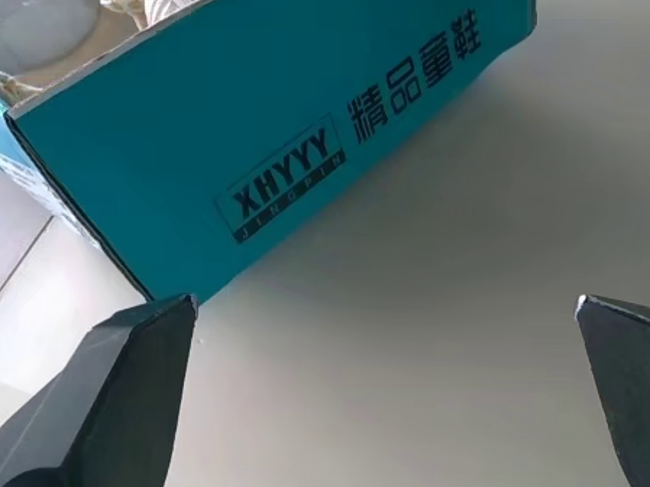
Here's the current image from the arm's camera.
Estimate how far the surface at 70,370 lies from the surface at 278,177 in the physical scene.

approximately 14.5 cm

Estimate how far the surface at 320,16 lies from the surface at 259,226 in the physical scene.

approximately 7.5 cm

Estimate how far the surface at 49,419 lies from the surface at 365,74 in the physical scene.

approximately 17.9 cm

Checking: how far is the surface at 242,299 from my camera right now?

approximately 24.9 cm

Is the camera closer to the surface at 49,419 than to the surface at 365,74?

yes

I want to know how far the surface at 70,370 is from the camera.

approximately 7.1 cm

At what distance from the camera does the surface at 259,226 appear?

approximately 21.3 cm

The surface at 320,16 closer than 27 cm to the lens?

yes

